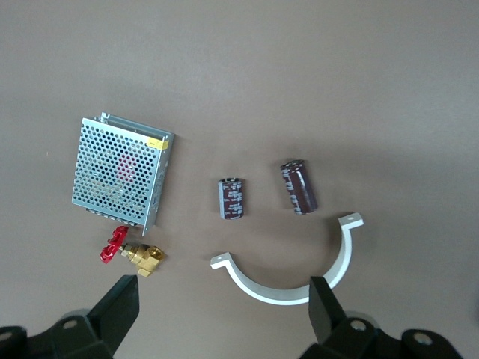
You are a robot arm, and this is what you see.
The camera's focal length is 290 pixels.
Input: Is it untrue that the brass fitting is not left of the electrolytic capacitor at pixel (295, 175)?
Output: yes
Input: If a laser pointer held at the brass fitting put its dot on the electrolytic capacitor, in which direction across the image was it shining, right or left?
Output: right
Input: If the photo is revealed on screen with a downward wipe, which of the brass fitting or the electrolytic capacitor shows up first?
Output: the electrolytic capacitor
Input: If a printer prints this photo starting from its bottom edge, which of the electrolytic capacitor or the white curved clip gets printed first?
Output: the white curved clip
